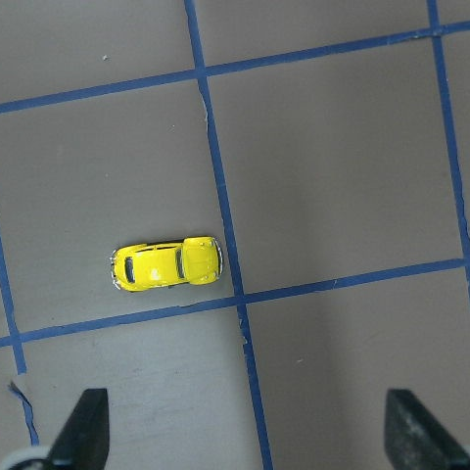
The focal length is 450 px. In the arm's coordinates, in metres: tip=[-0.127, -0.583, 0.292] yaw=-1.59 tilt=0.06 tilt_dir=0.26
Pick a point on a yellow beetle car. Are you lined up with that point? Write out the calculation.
Yellow beetle car: pixel (143, 266)
Where the gripper would land: (225, 277)
Gap right in the picture ≈ -0.080 m
Gap up in the picture ≈ 0.014 m
Picture right, in the arm's axes = (cos(yaw), sin(yaw)) = (cos(-1.59), sin(-1.59)) = (-0.019, -1.000)
Picture up, in the arm's axes = (-sin(yaw), cos(yaw)) = (1.000, -0.019)
Move = gap right × picture right + gap up × picture up = -0.080 × (-0.019, -1.000) + 0.014 × (1.000, -0.019) = (0.016, 0.080) m
New position = tip + move = (-0.127, -0.583) + (0.016, 0.080) = (-0.111, -0.503) m
Length of the move = √(0.016² + 0.080²) = 0.082 m
Lined up (within 0.02 m)? 0.082 ≥ 0.02, so no
